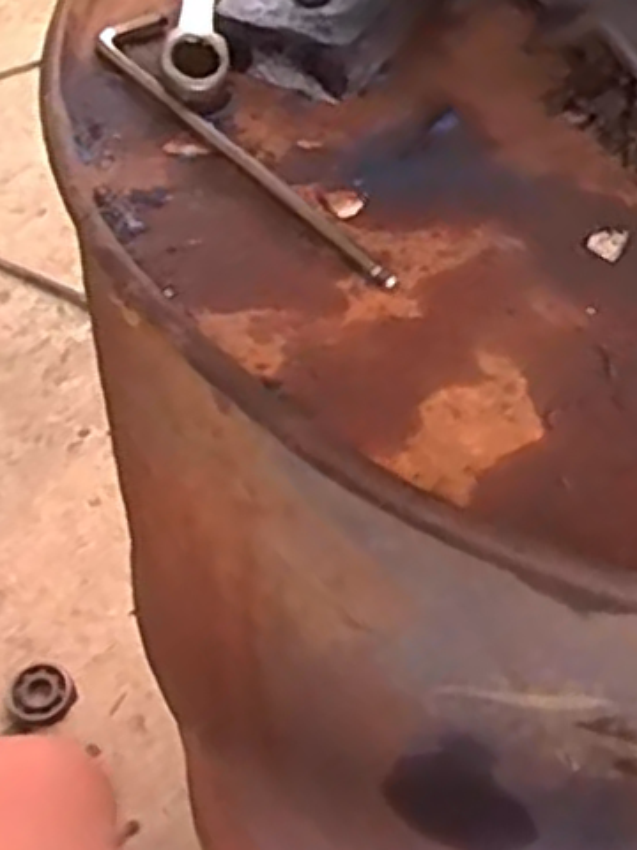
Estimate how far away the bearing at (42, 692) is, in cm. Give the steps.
Edge pixels: (7, 696), (78, 696)
True size ≈ 8.0 cm
Apparent size = 78 - 7 = 71 px
Focal length ≈ 1090 px
Depth = focal length · true size / apparent size = 1090 · 8.0 / 71 = 122.8 cm
